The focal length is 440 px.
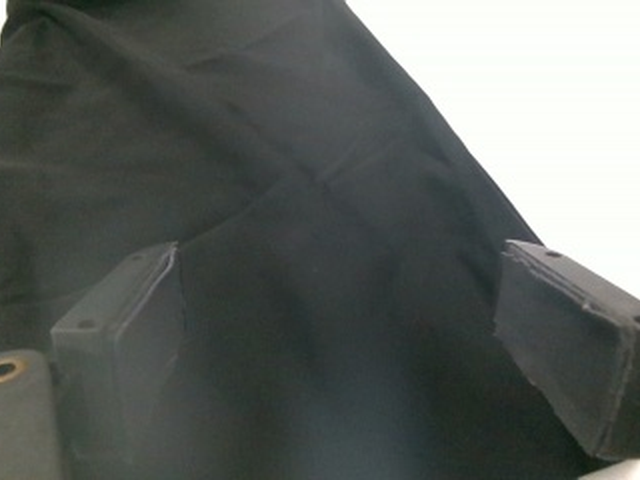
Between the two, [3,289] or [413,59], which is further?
[413,59]

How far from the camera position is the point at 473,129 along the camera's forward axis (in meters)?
0.176

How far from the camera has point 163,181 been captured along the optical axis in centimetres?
17.7

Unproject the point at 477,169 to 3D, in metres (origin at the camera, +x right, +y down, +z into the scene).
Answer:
(0.057, -0.026, 0.161)

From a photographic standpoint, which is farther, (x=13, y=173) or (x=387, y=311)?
(x=13, y=173)

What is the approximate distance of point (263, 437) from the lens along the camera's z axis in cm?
12.6

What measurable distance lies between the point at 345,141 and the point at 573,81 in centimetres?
9.8

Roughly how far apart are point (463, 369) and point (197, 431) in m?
0.071

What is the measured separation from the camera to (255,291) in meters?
0.149

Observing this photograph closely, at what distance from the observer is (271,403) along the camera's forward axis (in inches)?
4.87

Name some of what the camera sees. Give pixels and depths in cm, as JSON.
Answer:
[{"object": "cloth", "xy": [277, 201], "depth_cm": 16.5}]

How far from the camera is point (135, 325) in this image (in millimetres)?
68

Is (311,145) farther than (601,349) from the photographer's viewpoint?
Yes

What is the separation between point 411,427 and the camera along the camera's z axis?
98 mm

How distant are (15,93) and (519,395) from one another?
25.2cm

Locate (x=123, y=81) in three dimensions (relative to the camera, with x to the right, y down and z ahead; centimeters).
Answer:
(-9.8, -7.9, 20.9)

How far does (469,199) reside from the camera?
0.156m

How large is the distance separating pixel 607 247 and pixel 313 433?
111 millimetres
